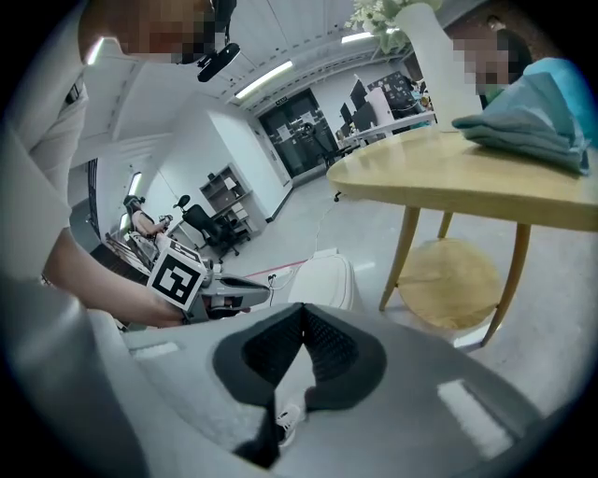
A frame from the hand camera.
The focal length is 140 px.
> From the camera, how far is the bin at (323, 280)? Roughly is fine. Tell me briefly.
The z-distance from the camera to the bin at (323, 280) is 45 centimeters.
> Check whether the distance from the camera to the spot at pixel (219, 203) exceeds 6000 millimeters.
No.
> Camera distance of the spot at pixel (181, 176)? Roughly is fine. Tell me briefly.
The spot at pixel (181, 176) is at a depth of 234 centimeters.
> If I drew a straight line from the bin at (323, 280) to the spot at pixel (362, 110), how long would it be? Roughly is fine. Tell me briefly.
The distance from the bin at (323, 280) to the spot at pixel (362, 110) is 172 centimeters.
